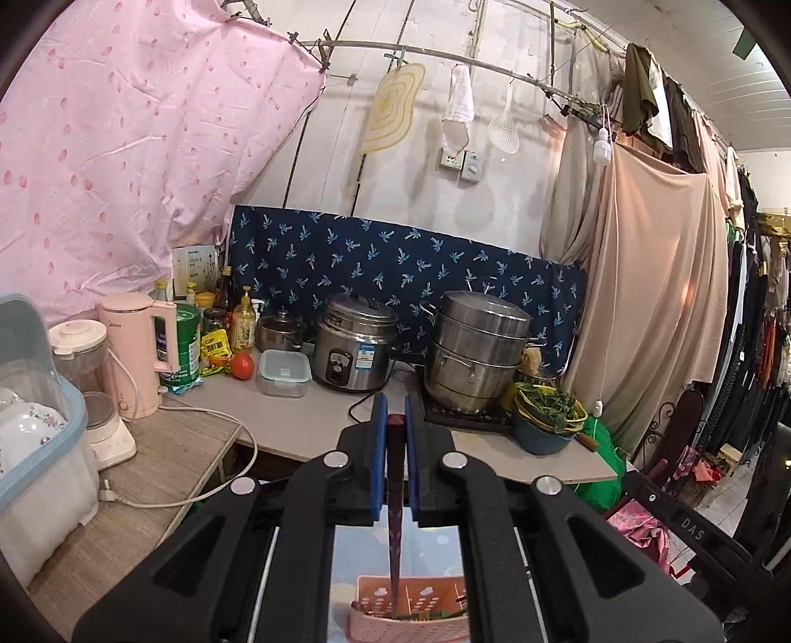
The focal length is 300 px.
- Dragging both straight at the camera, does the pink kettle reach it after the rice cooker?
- no
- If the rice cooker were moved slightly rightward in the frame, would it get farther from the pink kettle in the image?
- yes
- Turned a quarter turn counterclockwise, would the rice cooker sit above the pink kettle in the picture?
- yes
